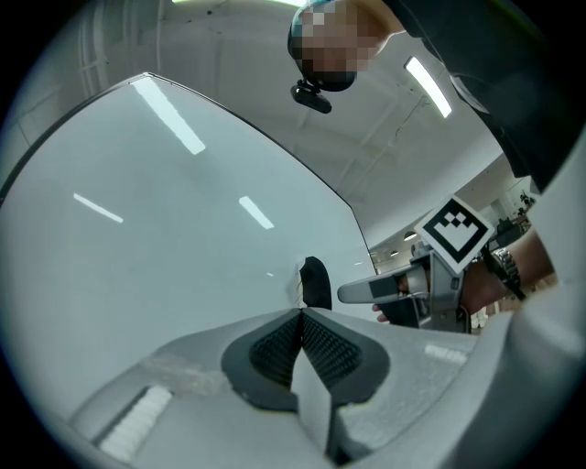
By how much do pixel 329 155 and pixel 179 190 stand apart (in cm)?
248.8

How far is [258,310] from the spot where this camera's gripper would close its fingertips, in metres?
0.098

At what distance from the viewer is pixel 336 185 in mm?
2640

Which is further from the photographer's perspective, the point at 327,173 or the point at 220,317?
the point at 327,173

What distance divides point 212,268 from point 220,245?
33 millimetres

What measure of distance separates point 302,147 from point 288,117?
532 mm

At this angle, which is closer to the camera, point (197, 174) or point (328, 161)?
point (197, 174)

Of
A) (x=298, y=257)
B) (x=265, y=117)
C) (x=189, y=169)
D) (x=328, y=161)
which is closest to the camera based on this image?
(x=189, y=169)

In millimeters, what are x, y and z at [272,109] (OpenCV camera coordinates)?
(-327, -1778, 1512)

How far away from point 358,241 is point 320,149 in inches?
78.72

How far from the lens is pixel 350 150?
203.0 cm

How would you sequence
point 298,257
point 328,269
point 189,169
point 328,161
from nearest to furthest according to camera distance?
point 189,169
point 298,257
point 328,269
point 328,161

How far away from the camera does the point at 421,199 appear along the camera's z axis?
7.645ft

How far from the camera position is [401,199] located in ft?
8.245

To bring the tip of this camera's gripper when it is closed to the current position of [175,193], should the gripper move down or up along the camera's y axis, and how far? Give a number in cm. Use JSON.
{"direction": "up", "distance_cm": 11.2}

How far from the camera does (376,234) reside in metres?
3.072

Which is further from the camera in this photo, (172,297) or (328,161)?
(328,161)

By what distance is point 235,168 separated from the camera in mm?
253

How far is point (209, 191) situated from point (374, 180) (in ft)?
9.951

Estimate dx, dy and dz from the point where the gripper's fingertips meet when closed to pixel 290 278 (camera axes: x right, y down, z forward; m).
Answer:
(-0.017, 0.022, 0.129)

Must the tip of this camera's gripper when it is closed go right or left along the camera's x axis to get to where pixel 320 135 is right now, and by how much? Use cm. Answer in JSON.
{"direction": "right", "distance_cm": 36.6}

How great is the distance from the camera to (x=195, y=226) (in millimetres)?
157

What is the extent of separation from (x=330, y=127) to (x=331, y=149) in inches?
14.44

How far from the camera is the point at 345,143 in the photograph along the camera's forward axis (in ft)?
6.341

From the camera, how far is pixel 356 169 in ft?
7.560

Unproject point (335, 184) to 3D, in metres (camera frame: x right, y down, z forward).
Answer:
(0.801, -1.052, 2.633)

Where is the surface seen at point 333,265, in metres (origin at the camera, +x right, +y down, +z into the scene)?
(0.106, 0.081, 0.376)
